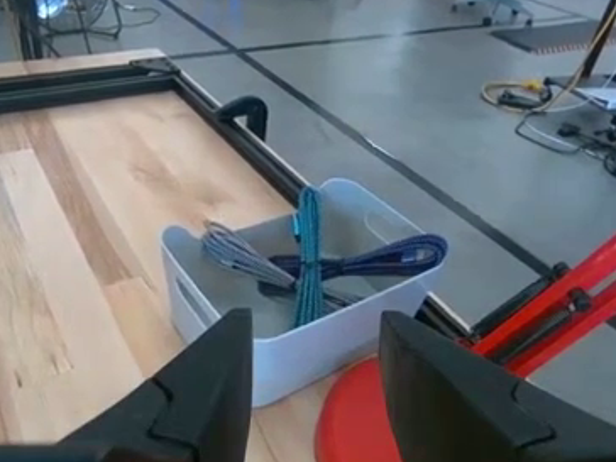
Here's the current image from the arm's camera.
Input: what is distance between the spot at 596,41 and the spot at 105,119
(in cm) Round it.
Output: Best guess: 362 centimetres.
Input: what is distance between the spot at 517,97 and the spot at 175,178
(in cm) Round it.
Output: Best guess: 302 centimetres.
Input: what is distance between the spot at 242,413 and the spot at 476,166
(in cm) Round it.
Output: Best guess: 260 centimetres.
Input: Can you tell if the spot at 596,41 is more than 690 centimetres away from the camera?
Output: no
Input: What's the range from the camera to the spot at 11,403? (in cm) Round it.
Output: Around 35 centimetres.
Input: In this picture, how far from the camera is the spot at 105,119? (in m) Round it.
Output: Somewhere near 0.68 metres.
